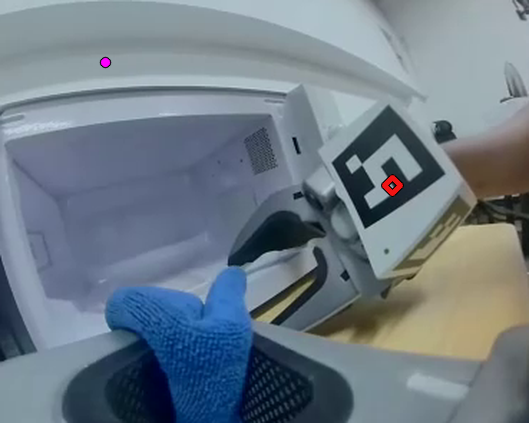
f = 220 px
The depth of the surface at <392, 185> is 4.6 in.
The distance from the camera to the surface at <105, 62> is 18.3 in.
